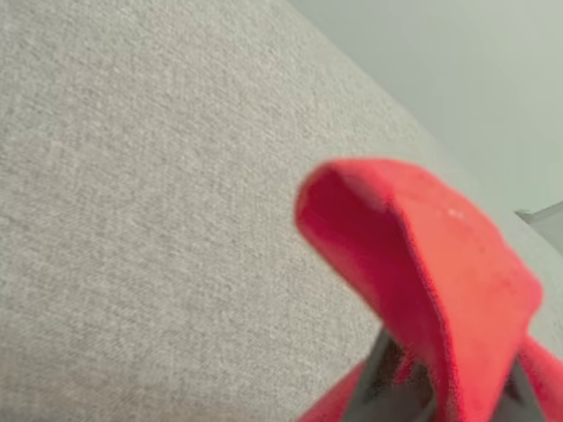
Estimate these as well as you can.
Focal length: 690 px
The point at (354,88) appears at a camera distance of 0.38 m.
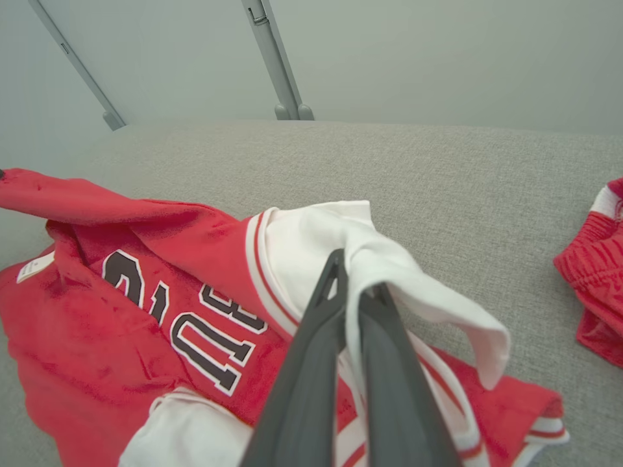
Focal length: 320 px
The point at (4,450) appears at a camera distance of 0.22 m.
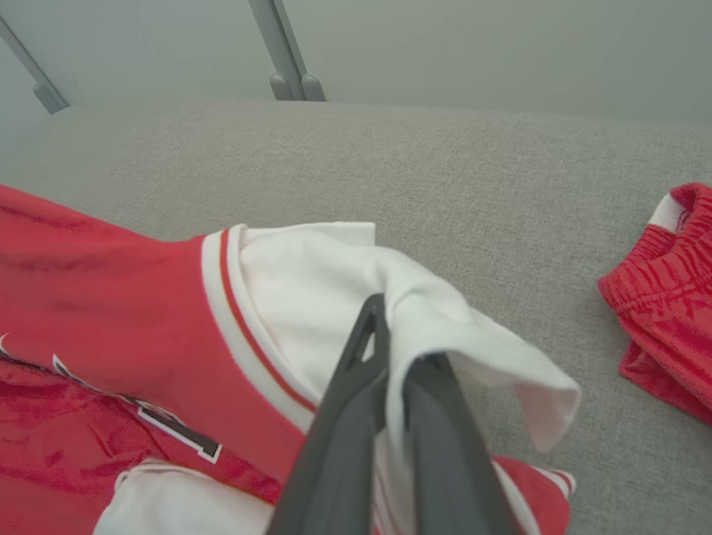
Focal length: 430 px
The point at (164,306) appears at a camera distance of 0.17 m.
